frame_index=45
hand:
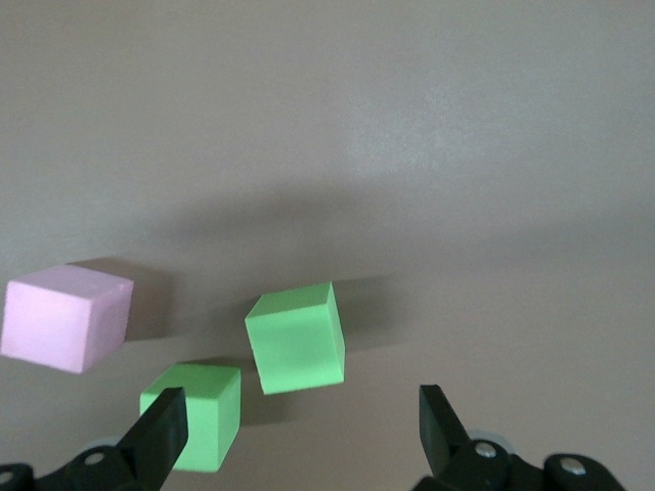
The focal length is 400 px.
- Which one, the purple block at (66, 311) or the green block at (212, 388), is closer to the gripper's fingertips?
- the green block
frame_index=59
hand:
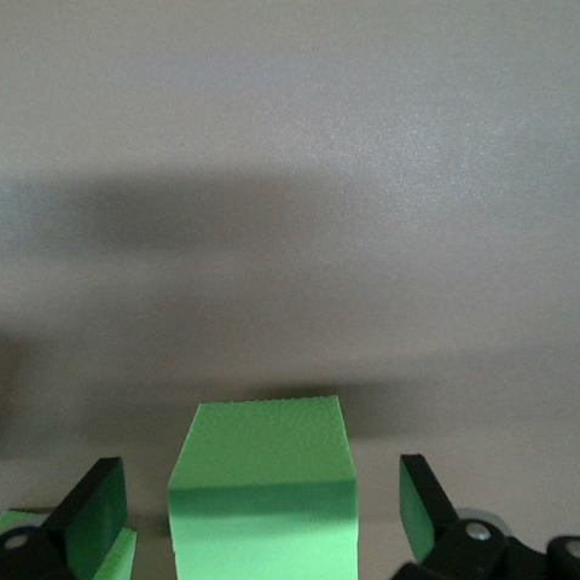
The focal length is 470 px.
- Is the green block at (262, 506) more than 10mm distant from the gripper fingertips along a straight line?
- yep
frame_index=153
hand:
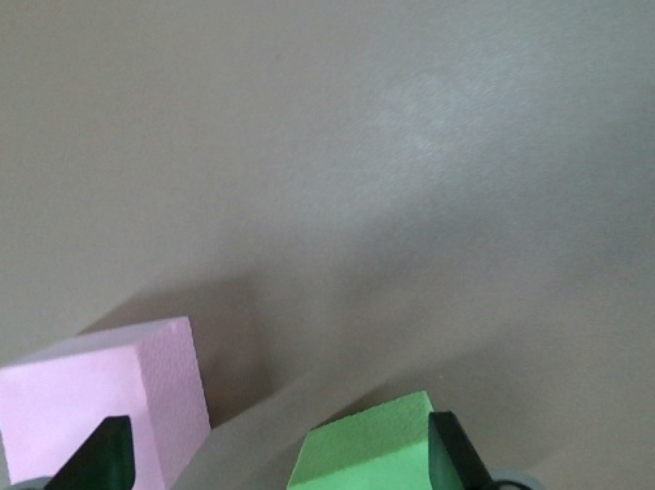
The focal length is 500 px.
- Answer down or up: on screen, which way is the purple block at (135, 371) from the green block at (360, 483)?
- up
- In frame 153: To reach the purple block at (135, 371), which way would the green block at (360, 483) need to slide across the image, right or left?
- left
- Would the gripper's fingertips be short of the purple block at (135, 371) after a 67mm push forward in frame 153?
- nope
